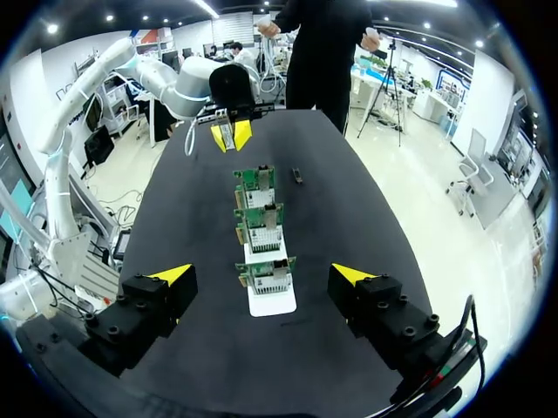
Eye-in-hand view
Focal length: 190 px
(1) Which is nearer to the camera, would you say: the spot at pixel (321, 181) or the grey network port at (269, 219)?
Solution: I'd say the grey network port at (269, 219).
(2) Which is nearer to the camera, would you say: the spot at pixel (204, 174) or the spot at pixel (248, 327)?
Solution: I'd say the spot at pixel (248, 327).
(3) Which is nearer to the camera, would you say: the spot at pixel (388, 162) or the spot at pixel (255, 259)?
Solution: I'd say the spot at pixel (255, 259).
(4) Which is nearer to the camera, would you say: the spot at pixel (299, 216) or the spot at pixel (184, 341)?
Solution: I'd say the spot at pixel (184, 341).
(5) Between the spot at pixel (255, 259) and the grey network port at (269, 219), what's the distance? I need it in m.
Solution: approx 0.125 m
